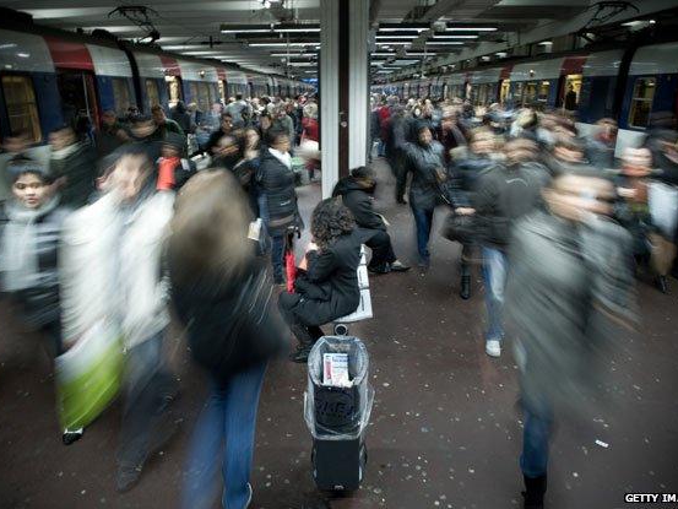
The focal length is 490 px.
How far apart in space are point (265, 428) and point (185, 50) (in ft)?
78.6

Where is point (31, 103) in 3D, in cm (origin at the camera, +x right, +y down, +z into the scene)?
(-499, -244, 782)

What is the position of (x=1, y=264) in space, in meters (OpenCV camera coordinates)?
(-1.96, 0.06, 2.80)

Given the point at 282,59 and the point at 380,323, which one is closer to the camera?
the point at 380,323

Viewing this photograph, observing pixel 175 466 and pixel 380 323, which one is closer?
pixel 175 466

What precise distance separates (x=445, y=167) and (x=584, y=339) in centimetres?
421

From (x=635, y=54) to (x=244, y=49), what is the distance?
16.8 metres

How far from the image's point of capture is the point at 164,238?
2483 millimetres

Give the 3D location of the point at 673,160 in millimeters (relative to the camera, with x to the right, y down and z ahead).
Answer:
(3297, -931, 4893)

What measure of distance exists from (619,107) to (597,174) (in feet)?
29.1

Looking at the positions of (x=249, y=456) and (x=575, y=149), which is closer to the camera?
(x=249, y=456)

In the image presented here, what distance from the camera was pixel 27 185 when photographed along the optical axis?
112 inches

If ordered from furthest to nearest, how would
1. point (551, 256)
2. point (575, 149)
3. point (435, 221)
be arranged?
point (435, 221)
point (575, 149)
point (551, 256)

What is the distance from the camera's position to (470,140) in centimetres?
518

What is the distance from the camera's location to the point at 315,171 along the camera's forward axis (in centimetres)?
1262

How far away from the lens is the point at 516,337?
7.55 feet

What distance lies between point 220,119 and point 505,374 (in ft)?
32.8

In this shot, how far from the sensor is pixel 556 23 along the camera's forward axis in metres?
16.2

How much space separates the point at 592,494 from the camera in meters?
2.69

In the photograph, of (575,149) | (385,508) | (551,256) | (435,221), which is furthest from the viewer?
(435,221)

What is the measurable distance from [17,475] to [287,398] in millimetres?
1687

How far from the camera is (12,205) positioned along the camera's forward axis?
2921 millimetres

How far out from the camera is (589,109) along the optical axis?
11.1 metres
